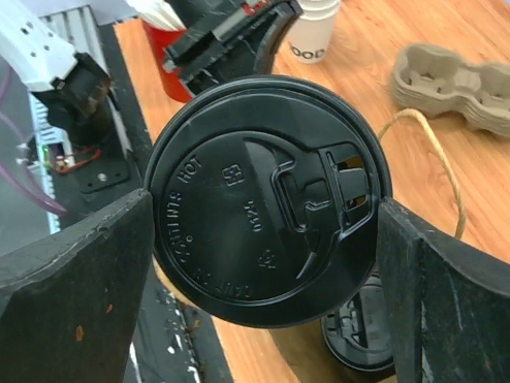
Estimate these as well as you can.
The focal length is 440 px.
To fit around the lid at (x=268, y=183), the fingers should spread 7.7cm.
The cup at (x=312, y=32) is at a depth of 68.9cm.
